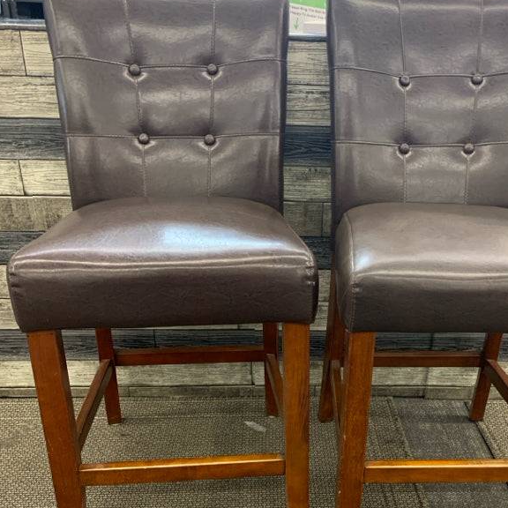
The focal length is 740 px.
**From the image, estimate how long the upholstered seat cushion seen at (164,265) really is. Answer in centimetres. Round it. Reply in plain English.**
From one end to the other, the upholstered seat cushion seen at (164,265) is roughly 49 centimetres.

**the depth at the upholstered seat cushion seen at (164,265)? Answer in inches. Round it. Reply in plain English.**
The z-distance from the camera to the upholstered seat cushion seen at (164,265) is 45 inches.

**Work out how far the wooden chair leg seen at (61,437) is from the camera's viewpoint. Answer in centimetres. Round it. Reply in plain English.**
The distance from the camera to the wooden chair leg seen at (61,437) is 125 centimetres.

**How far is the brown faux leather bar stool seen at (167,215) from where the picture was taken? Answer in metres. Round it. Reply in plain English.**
The camera is separated from the brown faux leather bar stool seen at (167,215) by 1.27 metres.

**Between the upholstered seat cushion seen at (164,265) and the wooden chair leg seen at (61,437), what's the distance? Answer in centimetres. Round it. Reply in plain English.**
The estimated distance from the wooden chair leg seen at (61,437) to the upholstered seat cushion seen at (164,265) is 36 centimetres.

